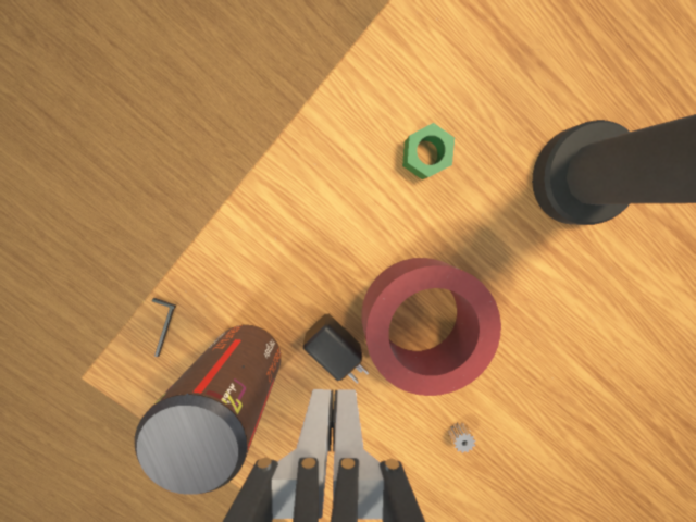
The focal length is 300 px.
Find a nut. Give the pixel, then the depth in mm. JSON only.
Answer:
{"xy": [440, 146], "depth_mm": 263}

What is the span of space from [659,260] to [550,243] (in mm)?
113

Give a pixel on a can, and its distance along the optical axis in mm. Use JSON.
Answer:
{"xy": [210, 413], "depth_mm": 174}

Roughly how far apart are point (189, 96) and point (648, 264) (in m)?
1.011

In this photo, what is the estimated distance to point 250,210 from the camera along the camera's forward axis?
0.908ft

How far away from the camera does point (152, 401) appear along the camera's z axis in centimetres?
30.1

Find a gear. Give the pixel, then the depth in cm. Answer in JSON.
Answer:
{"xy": [461, 437], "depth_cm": 30.0}

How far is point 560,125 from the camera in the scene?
276mm

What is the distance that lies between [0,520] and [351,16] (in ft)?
6.277

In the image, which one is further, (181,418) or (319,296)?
(319,296)

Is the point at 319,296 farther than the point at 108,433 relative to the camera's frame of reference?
No

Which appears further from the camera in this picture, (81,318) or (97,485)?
(97,485)

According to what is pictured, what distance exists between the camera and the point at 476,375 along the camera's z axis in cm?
25.7

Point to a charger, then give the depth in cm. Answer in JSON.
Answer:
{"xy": [334, 348], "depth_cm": 26.0}

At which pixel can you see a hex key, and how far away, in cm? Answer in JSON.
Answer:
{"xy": [165, 324], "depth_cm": 28.5}

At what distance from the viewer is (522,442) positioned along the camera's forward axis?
1.061ft

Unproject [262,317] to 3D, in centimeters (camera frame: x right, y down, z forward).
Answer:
(-8.2, 5.4, 29.2)

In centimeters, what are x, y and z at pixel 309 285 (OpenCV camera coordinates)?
(-3.7, 2.3, 28.9)

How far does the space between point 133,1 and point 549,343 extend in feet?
3.878

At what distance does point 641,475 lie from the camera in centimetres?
33.5

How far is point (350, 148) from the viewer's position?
27.2cm

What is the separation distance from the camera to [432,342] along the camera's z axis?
0.302 meters
